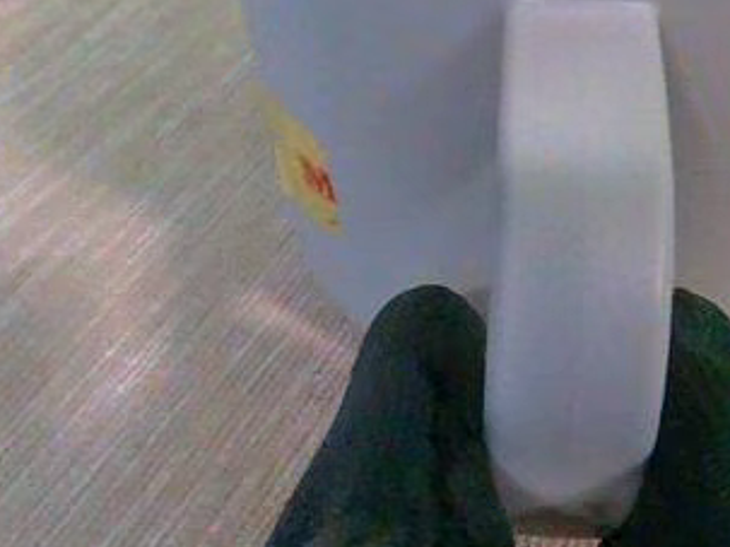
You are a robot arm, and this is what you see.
Along the camera's viewing axis, pixel (x=408, y=114) is four inches out.
From where the picture was taken, pixel (x=222, y=203) is about seven inches away.
Of pixel (x=589, y=145) and pixel (x=227, y=39), the more remote from the camera is pixel (x=227, y=39).
Pixel (x=569, y=20) is at a depth of three inches.
The camera is separated from pixel (x=711, y=32) by three inches.
The range from the camera to pixel (x=391, y=331) is three inches.
